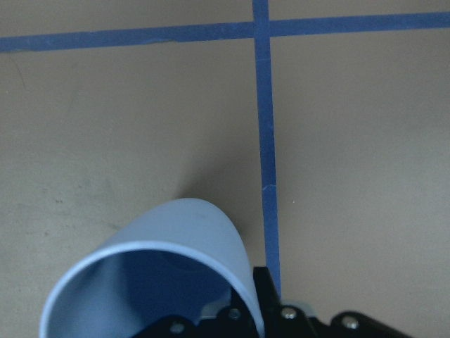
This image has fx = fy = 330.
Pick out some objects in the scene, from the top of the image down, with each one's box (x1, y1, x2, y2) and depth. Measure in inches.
blue tape: [253, 0, 281, 295], 8.1 in
blue tape: [270, 12, 450, 37], 8.0 in
blue tape: [0, 22, 253, 52], 8.0 in

